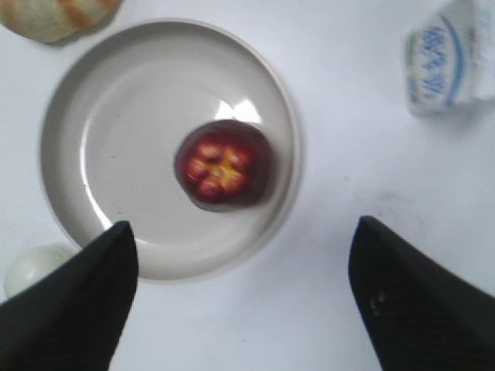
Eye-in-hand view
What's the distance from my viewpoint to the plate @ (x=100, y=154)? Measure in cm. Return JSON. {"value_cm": 31.8}
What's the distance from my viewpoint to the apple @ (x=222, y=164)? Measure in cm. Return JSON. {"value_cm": 25.8}
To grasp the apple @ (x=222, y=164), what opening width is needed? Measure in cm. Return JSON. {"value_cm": 7.2}
